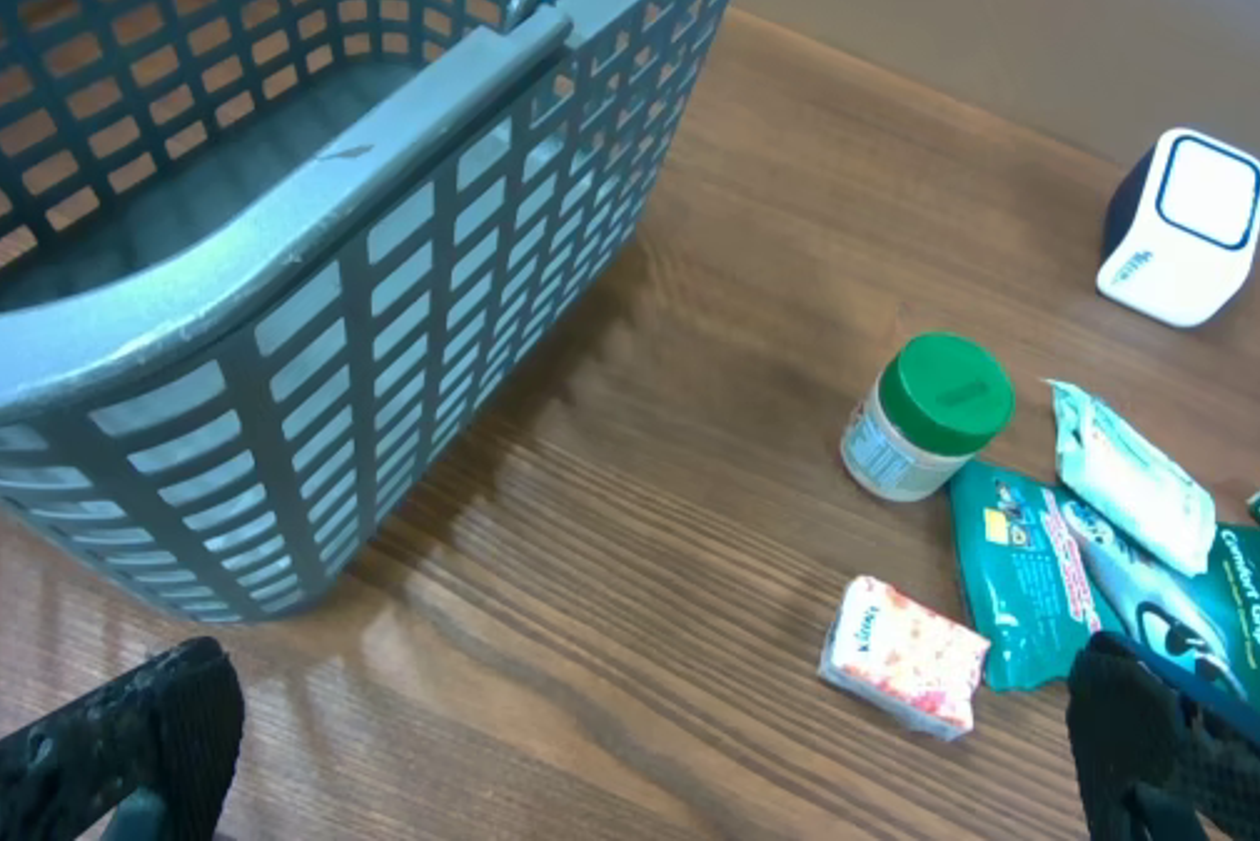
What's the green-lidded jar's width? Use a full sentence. Edge to edge, the green-lidded jar spans 64 millimetres.
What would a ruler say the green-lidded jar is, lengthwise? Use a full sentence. Physically, the green-lidded jar is about 99 millimetres in length.
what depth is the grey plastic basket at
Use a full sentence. The grey plastic basket appears at a camera distance of 141 millimetres.
